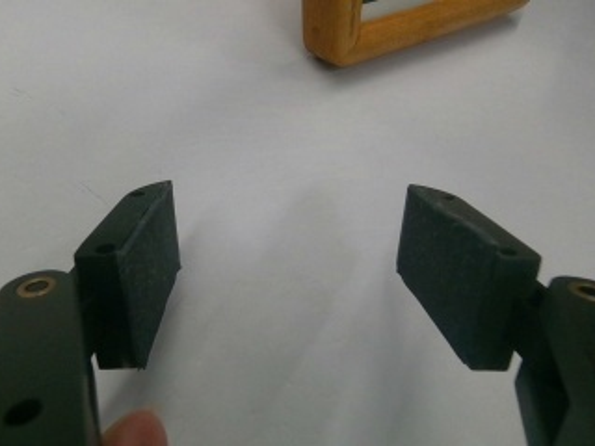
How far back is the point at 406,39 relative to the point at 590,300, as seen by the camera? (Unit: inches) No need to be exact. That's about 4 inches.
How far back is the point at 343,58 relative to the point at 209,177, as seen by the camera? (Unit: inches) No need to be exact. That's about 1 inch.
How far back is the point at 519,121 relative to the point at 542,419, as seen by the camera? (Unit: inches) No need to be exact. That's about 4 inches.
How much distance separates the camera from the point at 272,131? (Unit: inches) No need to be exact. I'd estimate 6 inches.
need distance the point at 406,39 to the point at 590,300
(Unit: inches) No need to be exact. The distance is about 5 inches.
